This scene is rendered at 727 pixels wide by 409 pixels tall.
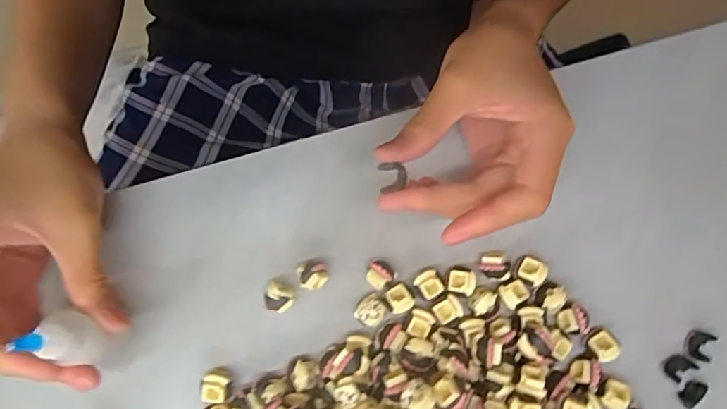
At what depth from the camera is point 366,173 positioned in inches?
11.47

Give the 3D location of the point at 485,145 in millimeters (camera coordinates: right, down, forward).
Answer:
(67, -32, 267)

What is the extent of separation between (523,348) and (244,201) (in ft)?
0.574

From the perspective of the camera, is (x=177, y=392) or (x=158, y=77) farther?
(x=158, y=77)

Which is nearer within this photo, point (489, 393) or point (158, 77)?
point (489, 393)

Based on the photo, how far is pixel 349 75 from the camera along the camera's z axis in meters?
0.483

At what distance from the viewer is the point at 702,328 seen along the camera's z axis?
26.7 centimetres

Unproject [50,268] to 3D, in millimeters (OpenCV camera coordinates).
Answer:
(-178, 36, 278)

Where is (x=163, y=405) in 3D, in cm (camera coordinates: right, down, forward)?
(-10.9, 11.0, 26.7)

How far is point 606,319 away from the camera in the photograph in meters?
0.266

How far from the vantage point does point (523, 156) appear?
0.725ft

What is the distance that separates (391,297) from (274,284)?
0.064m

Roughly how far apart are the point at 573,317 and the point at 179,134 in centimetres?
32.8

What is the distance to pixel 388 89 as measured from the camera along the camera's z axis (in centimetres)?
51.0

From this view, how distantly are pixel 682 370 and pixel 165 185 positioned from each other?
1.002ft

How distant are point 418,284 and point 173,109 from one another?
0.892ft

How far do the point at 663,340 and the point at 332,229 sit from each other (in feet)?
0.629

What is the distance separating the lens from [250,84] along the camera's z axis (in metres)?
0.450

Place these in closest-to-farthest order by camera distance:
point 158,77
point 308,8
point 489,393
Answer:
point 489,393 < point 308,8 < point 158,77

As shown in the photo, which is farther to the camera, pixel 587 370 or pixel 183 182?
pixel 183 182

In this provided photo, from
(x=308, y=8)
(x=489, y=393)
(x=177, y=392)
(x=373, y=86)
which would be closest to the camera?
(x=489, y=393)

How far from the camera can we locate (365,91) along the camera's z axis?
0.509 metres

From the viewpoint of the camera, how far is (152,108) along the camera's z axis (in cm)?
41.4
